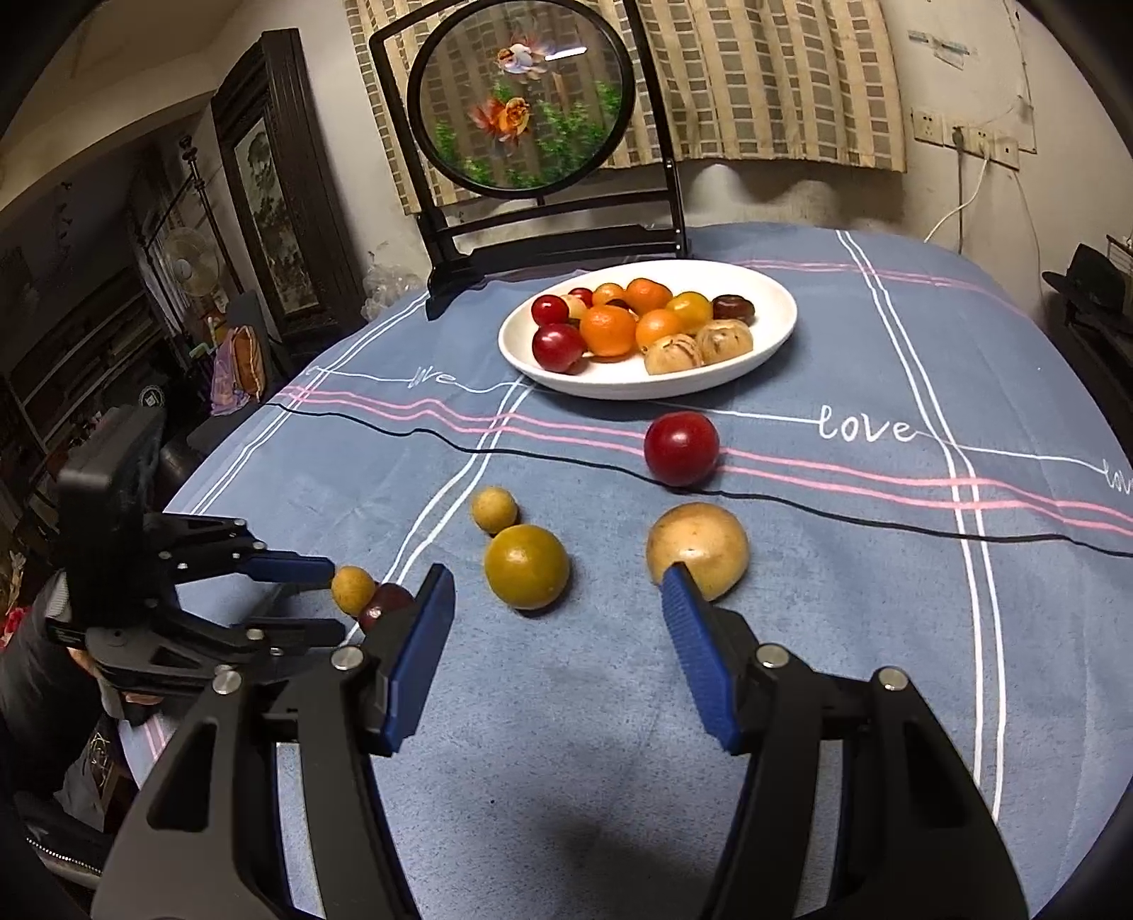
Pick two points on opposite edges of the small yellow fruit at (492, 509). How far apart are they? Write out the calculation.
Real size ≈ 2.5 cm
Edges: (473, 520), (513, 498)
Size in the image = sqrt((513 - 473)^2 + (520 - 498)^2) = 46 px
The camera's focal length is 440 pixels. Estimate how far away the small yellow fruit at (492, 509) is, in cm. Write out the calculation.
Distance from the camera = focal length * real size / size in the image = 440 * 2.5 / 46 = 23.9 cm
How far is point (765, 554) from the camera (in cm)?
18.6
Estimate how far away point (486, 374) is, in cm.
38.0
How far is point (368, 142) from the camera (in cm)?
111.9
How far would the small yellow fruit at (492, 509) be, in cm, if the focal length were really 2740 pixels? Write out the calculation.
Distance from the camera = focal length * real size / size in the image = 2740 * 2.5 / 46 = 148.9 cm
